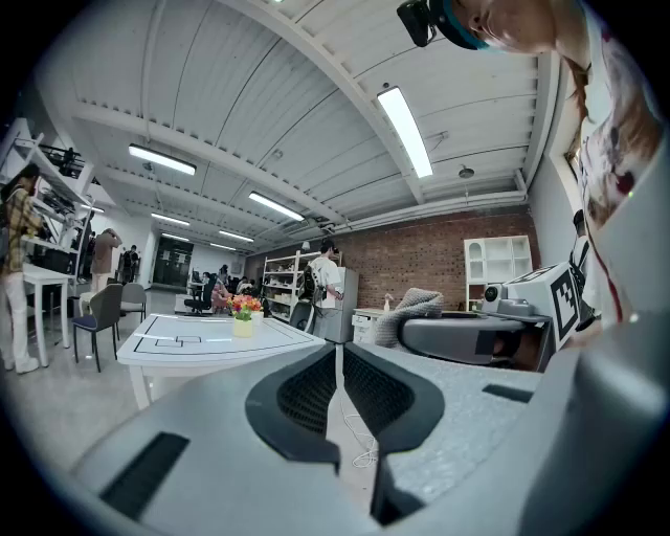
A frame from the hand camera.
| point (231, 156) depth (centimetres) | 192 |
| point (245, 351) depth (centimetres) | 50 |
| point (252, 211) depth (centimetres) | 400 |
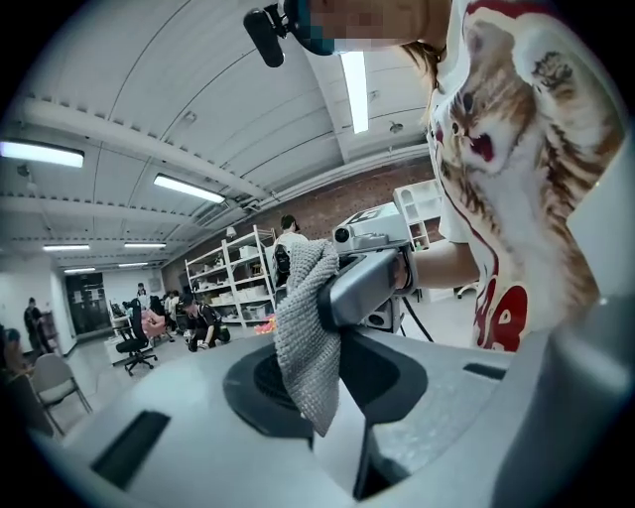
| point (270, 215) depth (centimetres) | 347 |
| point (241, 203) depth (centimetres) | 316 |
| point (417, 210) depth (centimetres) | 234 |
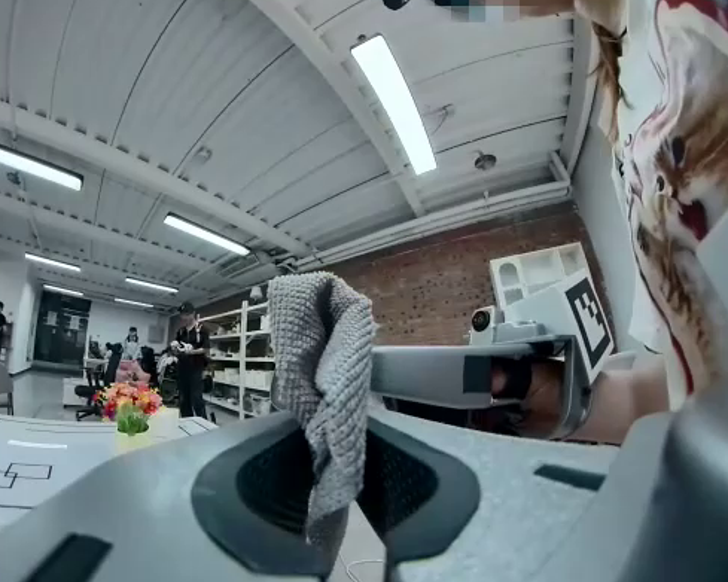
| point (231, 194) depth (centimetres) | 231 |
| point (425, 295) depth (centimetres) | 291 |
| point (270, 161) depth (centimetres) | 199 |
